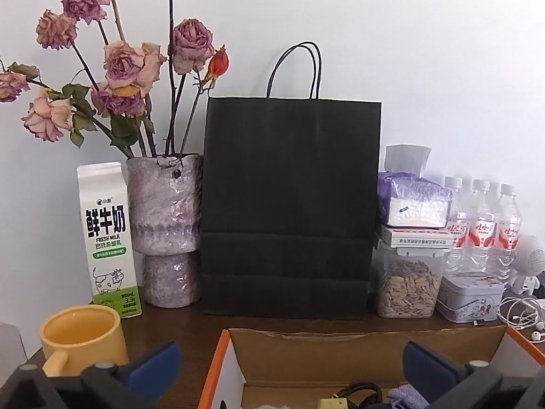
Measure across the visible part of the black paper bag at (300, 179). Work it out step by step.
Real span ≈ 24.7 cm
Edges: (204, 174), (376, 183)
Span in the image = sqrt((376 - 204)^2 + (183 - 174)^2) = 172 px
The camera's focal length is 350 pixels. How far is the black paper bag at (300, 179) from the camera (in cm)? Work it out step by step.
Distance = focal length * real span / span in the image = 350 * 24.7 / 172 = 50.3 cm
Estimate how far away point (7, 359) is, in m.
0.71
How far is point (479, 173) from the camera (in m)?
0.59
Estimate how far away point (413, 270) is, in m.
0.52
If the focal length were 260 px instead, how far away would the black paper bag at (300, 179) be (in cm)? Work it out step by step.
Distance = focal length * real span / span in the image = 260 * 24.7 / 172 = 37.3 cm
